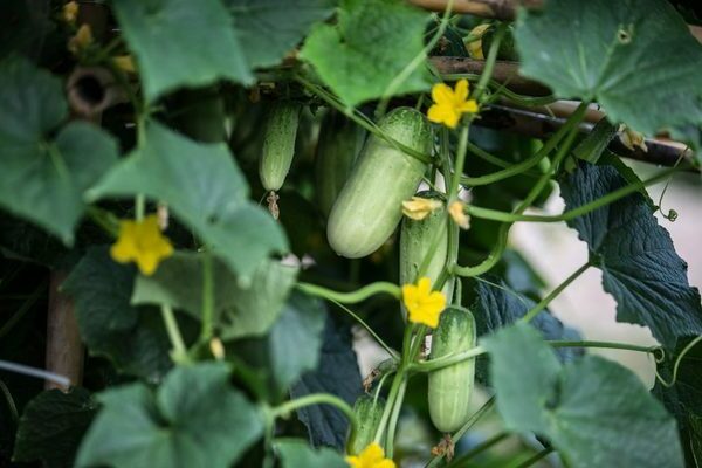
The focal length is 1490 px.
The distance from the camera to the green stem @ (353, 294) is 1.125 m.
The estimated depth of the blurred leaf @ (199, 197) from the camera is 0.990 m.
The depth at the cucumber @ (379, 186) is 1.270 m.
The spot at (27, 102) appears at a camera distance of 1.024 m.
The depth of the spot at (610, 380) is 1.092 m.
